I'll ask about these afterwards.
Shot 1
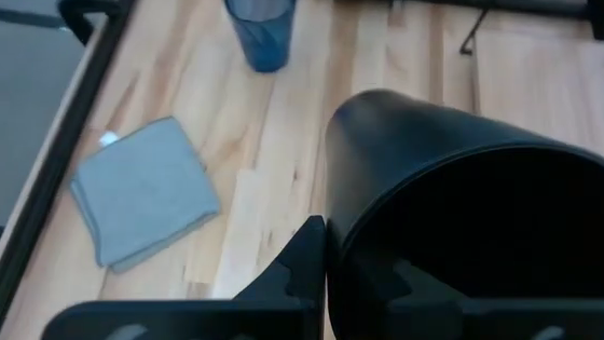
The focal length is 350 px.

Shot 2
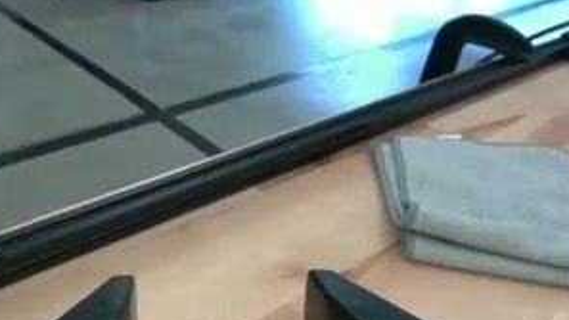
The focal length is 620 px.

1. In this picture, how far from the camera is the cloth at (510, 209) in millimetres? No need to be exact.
437 mm
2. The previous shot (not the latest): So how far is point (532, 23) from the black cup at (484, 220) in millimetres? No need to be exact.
570 mm
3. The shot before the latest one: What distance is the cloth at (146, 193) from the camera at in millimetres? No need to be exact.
425 mm
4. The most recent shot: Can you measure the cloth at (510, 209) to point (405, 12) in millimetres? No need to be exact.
3395 mm
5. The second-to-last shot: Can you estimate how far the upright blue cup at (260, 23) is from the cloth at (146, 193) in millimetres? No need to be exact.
250 mm
